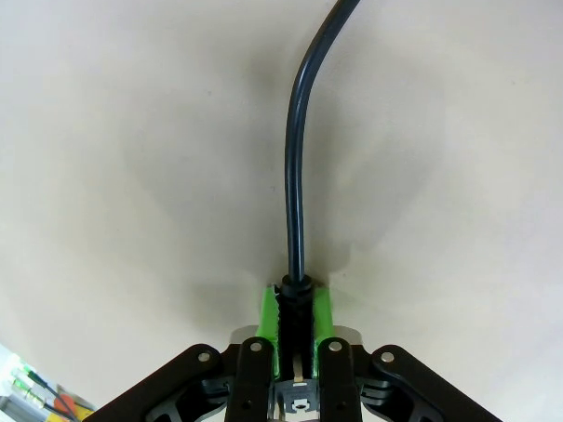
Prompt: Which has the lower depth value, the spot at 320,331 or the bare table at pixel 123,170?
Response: the spot at 320,331

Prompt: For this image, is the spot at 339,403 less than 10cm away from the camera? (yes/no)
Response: yes

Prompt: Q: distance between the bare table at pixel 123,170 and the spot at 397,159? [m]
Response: ~0.116m

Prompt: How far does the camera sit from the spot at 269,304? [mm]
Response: ~127mm

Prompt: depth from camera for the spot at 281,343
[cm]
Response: ~11.9cm

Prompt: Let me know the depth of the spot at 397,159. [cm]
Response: ~12.8cm

